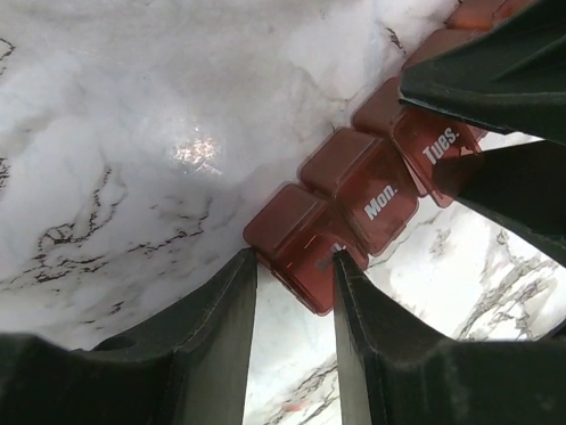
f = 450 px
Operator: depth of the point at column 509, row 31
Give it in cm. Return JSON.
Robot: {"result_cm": 12.7}
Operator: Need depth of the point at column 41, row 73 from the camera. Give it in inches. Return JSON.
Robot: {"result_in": 4.2}
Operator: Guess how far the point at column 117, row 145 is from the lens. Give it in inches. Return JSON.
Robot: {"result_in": 4.8}
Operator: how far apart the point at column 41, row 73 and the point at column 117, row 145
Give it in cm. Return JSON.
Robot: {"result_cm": 2.4}
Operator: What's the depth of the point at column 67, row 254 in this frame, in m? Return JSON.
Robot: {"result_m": 0.125}
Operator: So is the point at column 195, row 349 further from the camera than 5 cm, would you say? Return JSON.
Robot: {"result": true}
